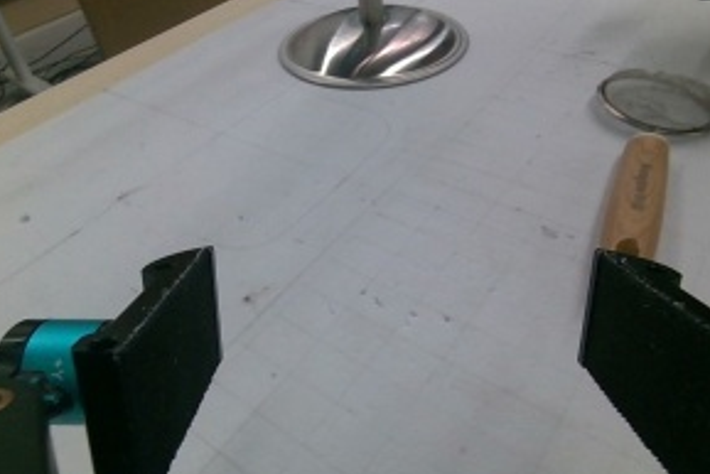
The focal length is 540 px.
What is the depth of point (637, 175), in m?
0.254
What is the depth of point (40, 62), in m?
2.030
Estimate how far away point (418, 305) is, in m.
0.234
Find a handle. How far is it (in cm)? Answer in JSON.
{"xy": [637, 195], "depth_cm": 24.2}
